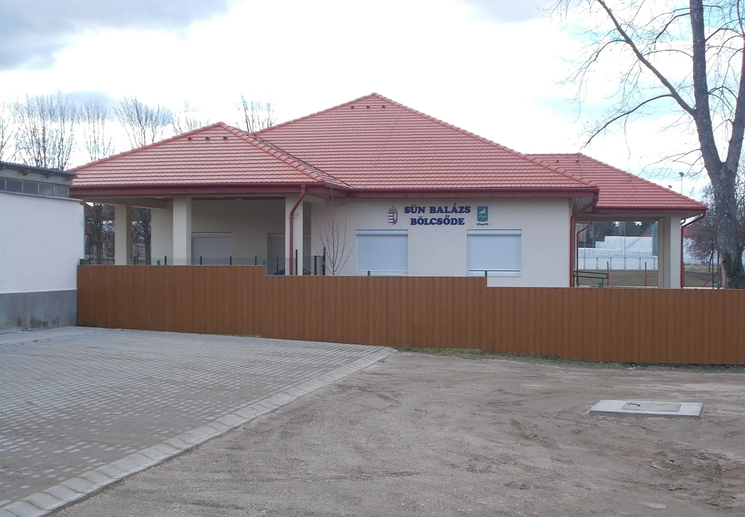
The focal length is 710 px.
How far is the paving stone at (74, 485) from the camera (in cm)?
621.5
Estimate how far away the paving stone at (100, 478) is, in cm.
640.6
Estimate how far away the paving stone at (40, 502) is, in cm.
584.0
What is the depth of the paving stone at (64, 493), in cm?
602.3
